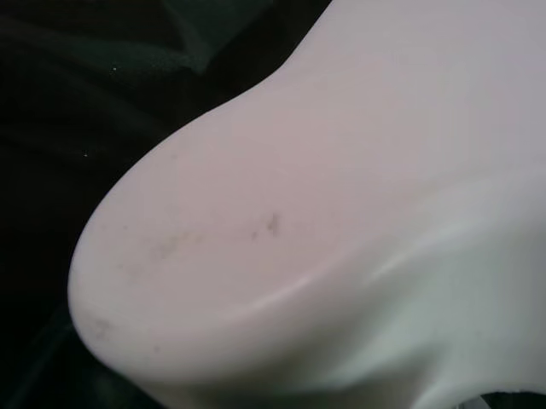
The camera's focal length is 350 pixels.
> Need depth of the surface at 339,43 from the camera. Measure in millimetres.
64 mm
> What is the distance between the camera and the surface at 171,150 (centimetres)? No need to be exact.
7 cm
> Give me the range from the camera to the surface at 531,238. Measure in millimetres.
55 mm
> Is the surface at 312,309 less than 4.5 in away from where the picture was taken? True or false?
true
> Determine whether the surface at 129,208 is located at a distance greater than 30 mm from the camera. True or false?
true
